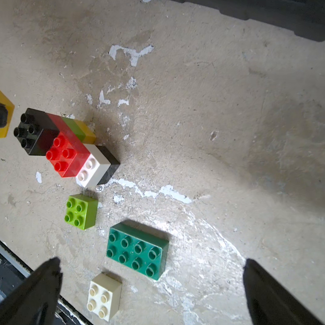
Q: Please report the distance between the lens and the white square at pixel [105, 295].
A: From where the picture was taken, the white square at pixel [105, 295] is about 0.226 meters away.
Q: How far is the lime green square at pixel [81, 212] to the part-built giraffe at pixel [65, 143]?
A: Going straight from the lime green square at pixel [81, 212] to the part-built giraffe at pixel [65, 143] covers 0.081 meters.
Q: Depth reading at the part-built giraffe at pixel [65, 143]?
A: The part-built giraffe at pixel [65, 143] is at a depth of 0.200 meters.
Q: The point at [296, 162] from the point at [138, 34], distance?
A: The point at [138, 34] lies at a distance from the point at [296, 162] of about 0.205 meters.
